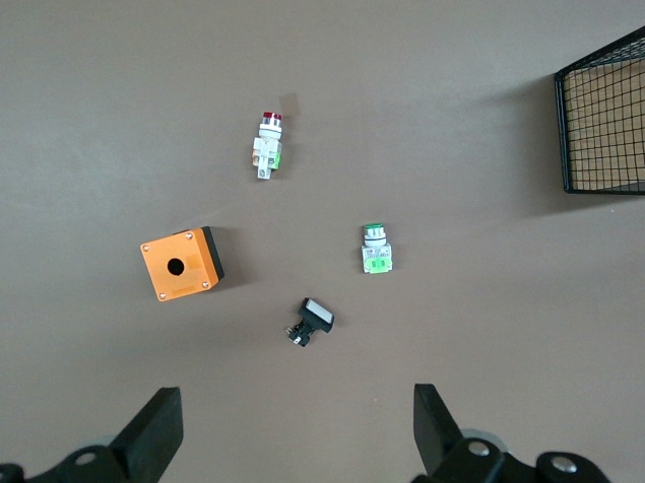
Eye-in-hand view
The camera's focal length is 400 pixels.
Where in the image do you see the red button, and how far from the camera (in mm)? -> 267,145, 496mm
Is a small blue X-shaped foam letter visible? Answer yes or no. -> no
distance from the spot at 242,285 to the spot at 260,220, in mm? Tell me briefly. -> Around 96mm.
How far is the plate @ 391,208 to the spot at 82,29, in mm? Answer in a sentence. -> This image doesn't seem to have a plate in it.
Give me the direct distance from the spot at 84,396 to the spot at 528,277. Report lengths in mm. Answer in a sentence. -> My estimate is 675mm.
